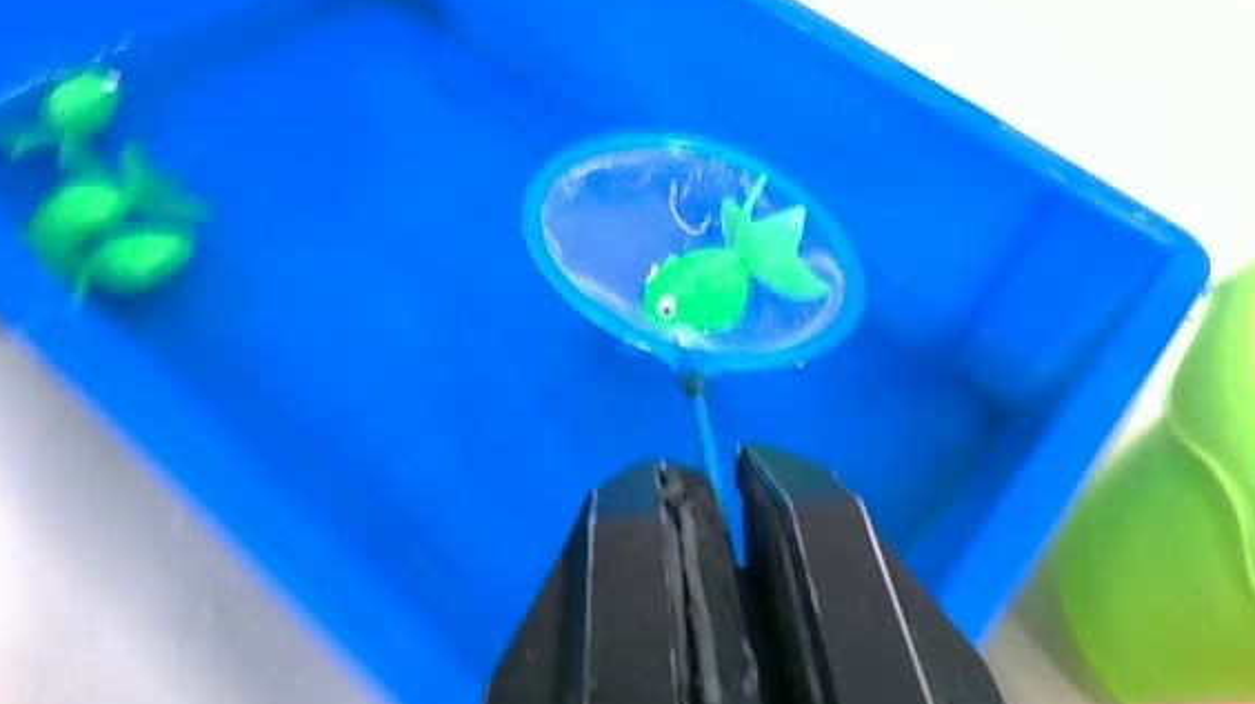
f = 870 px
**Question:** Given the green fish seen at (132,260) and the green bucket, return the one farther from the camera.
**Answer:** It would be the green fish.

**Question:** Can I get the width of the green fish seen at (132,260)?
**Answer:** Probably around 1.6 cm.

